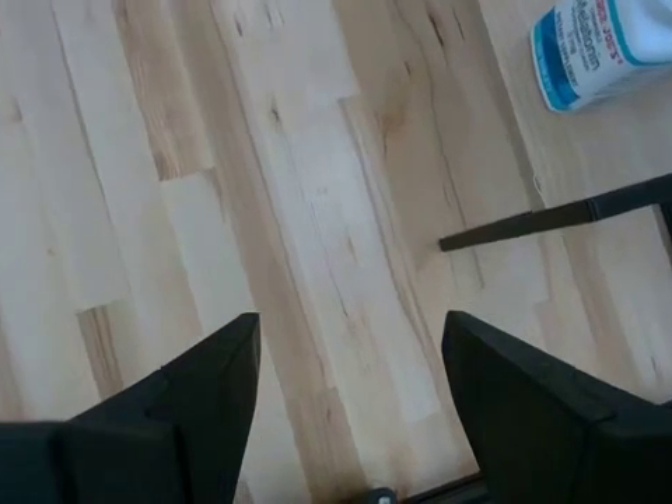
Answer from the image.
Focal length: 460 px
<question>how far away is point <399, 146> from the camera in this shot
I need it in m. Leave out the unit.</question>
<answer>0.378</answer>
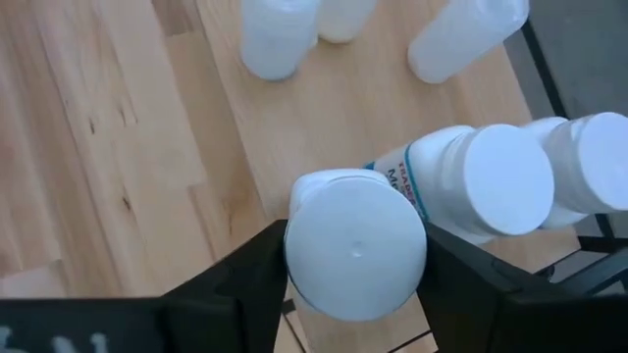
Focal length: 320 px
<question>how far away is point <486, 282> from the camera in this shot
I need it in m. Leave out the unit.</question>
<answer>0.062</answer>
